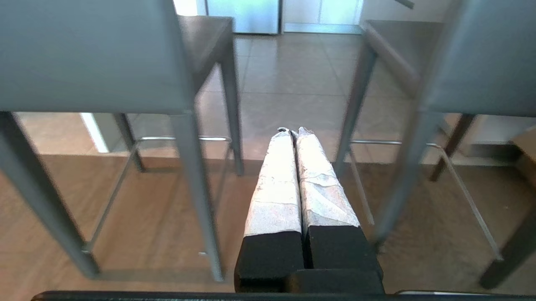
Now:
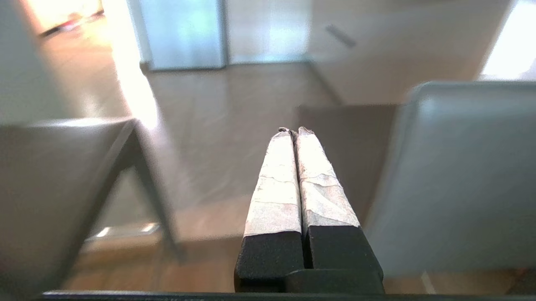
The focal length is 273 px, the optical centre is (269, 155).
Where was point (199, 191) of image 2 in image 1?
[254, 127]
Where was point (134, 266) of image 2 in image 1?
[200, 173]
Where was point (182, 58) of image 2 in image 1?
[239, 23]
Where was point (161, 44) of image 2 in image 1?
[221, 9]
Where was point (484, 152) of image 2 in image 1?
out of view
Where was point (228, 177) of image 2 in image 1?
[281, 119]
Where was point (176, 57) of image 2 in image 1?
[233, 22]
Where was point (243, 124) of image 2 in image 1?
[294, 80]
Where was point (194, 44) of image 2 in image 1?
[252, 10]
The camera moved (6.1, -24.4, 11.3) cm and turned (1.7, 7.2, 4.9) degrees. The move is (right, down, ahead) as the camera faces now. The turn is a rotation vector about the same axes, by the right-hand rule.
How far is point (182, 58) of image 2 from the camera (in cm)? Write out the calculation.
Same point in image 1: (239, 23)
Lens distortion: small
Without the rotation = (239, 23) rotated by (-1.7, -7.2, -4.9) degrees = (193, 34)
Disparity in y = 34 - 58 = -24 px
Pixels from centre = 34 - 155 = -121 px
Depth = (focal length × move down - pixels from centre × move ahead) / disparity = (273 × (-24.4) - (-121) × 11.3) / (-24) = (-6661.2 - (-1367.3)) / (-24) = -5293.9 / (-24) = 220.6 cm
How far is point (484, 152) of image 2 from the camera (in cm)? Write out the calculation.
Same point in image 1: out of view, so can't triangulate
Depth ≈ 24.1 cm
